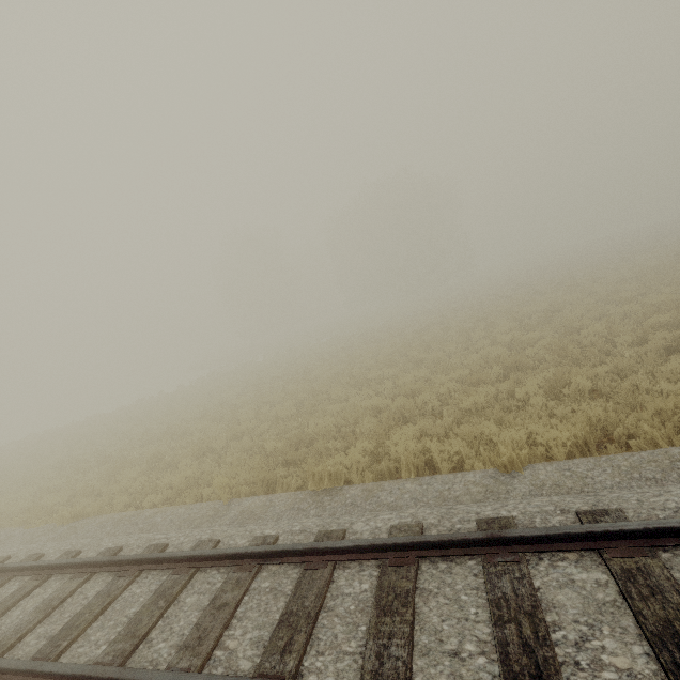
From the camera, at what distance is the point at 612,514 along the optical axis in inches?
144

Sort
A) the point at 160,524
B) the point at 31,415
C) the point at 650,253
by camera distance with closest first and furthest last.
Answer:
the point at 160,524 < the point at 650,253 < the point at 31,415

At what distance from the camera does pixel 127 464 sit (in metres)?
11.5

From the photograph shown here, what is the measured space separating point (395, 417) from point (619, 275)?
1800 cm

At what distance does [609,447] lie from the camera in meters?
5.61

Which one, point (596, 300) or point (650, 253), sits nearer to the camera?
point (596, 300)

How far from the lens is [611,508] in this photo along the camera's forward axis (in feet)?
12.3

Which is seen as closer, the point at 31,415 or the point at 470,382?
the point at 470,382

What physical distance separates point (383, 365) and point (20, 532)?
12.2 m

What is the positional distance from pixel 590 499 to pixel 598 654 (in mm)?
1842

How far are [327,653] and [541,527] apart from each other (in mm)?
2441

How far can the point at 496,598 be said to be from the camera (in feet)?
10.4

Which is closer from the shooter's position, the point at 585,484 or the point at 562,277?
the point at 585,484

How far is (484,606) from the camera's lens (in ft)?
10.4

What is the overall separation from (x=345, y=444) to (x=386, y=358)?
7.63 metres

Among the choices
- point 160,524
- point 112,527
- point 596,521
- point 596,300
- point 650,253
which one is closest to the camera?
point 596,521

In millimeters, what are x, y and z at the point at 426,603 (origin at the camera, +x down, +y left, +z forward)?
(2603, -850, 3390)

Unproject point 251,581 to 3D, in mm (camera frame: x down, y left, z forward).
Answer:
(3064, 1122, 4363)

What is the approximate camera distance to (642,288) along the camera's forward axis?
1386 centimetres

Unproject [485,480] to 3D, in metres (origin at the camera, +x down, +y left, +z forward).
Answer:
(2.12, -2.20, 5.18)

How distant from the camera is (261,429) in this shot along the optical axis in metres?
11.5
